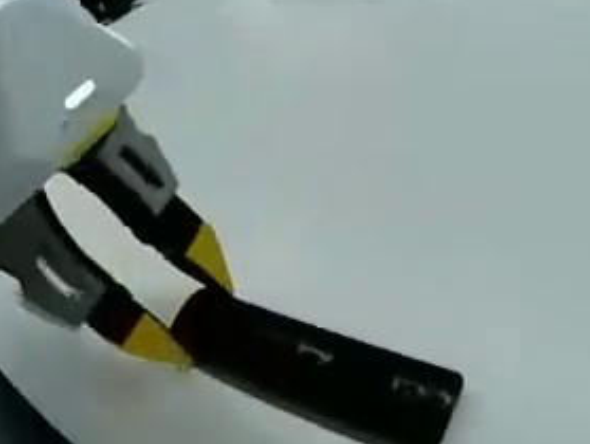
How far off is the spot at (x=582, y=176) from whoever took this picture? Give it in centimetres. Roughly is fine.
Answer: approx. 25 cm
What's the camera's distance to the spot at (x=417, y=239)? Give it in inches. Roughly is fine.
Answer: approx. 10 in
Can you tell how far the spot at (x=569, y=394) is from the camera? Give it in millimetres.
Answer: approx. 162 mm
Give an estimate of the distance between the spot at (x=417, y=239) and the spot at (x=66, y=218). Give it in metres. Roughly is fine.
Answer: approx. 0.31 m
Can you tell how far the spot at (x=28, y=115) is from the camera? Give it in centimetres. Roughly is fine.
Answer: approx. 10 cm
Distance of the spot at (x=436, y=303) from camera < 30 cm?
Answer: yes
